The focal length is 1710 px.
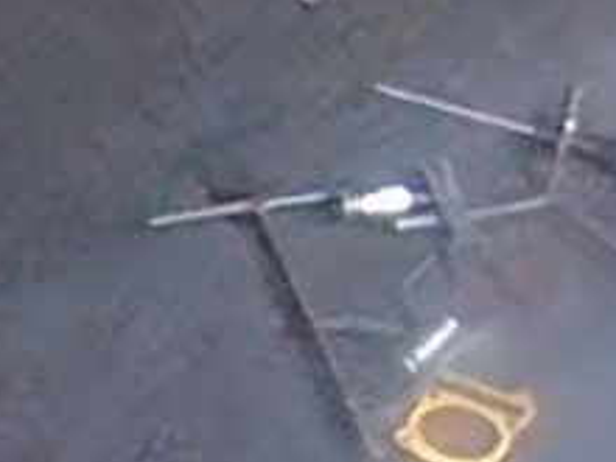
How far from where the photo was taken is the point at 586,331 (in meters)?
1.39

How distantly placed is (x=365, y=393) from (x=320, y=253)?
0.14m

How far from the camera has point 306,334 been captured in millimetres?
1344

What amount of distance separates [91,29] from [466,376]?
0.50 metres

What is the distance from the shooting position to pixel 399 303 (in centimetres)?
139.9

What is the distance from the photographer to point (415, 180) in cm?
145.6

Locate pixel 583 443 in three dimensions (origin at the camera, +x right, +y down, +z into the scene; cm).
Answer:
(21.9, 17.0, 134.8)

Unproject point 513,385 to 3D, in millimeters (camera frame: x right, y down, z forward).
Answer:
(166, 125, 1375)

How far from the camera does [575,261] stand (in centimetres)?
140.9

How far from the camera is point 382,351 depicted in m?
1.36

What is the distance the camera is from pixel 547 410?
1.36 meters

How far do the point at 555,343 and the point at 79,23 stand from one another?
1.778ft

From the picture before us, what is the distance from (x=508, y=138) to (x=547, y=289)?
0.442ft

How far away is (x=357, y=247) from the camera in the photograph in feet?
4.69

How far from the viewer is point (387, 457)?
128.9cm

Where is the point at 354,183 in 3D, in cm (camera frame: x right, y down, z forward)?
(4.0, -4.1, 147.7)
